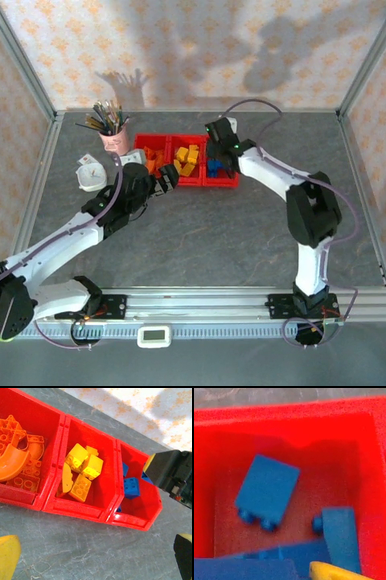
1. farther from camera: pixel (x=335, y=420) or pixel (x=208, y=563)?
Of pixel (x=335, y=420) and pixel (x=208, y=563), the one sitting further away is pixel (x=335, y=420).
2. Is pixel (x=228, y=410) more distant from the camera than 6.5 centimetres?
yes
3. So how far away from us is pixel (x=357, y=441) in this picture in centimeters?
In this image, the depth of pixel (x=357, y=441) is roughly 18.1 centimetres.
